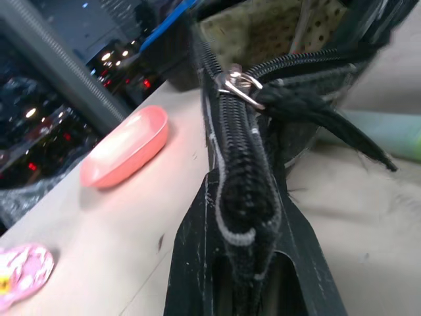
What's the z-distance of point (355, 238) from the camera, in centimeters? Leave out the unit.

13.3

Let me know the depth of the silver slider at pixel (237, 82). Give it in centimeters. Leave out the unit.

7.3

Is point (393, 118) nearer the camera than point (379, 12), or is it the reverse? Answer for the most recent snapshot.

point (379, 12)

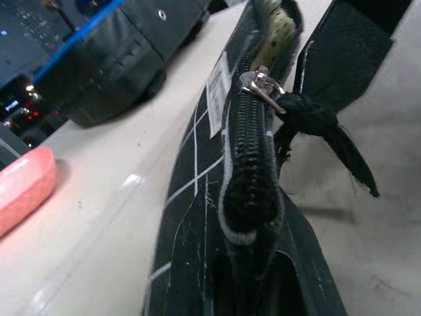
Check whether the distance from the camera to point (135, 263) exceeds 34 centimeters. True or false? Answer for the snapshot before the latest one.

false

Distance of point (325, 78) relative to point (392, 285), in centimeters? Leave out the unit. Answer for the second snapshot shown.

7.3

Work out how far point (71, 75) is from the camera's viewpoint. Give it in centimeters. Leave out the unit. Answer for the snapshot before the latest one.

69.3

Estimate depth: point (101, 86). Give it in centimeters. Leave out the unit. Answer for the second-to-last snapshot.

74.0

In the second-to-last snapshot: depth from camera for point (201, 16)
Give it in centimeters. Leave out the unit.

12.9

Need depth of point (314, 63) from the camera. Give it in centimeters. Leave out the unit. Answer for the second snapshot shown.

8.7

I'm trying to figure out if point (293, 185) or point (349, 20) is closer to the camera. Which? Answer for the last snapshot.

point (349, 20)

